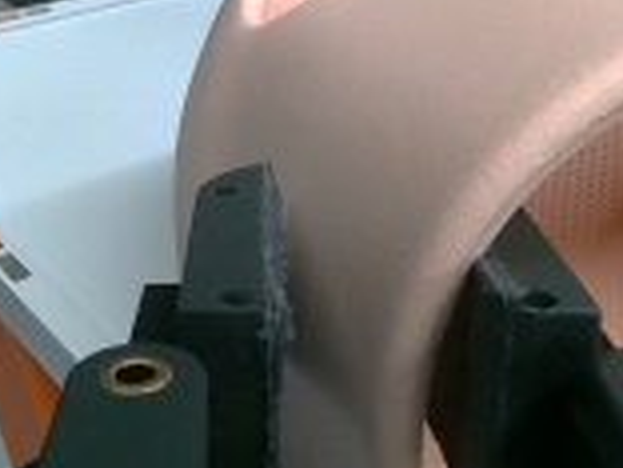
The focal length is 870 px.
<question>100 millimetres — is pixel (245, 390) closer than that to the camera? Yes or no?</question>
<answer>Yes.</answer>
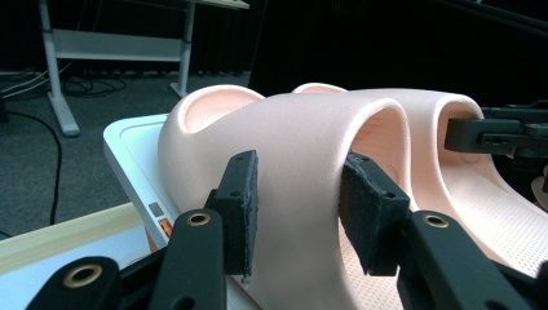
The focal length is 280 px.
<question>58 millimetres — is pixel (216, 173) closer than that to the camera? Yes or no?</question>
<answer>No.</answer>
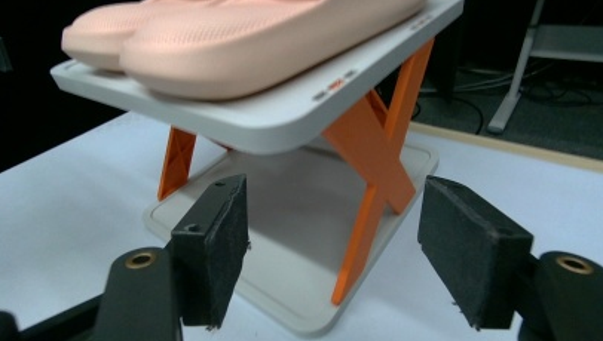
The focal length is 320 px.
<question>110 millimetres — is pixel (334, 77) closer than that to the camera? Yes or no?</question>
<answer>No.</answer>
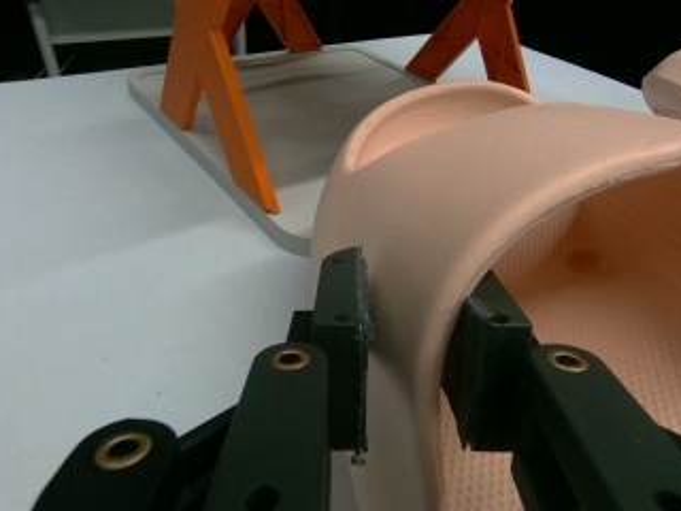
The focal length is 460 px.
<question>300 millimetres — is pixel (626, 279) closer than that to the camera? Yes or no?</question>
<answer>Yes.</answer>
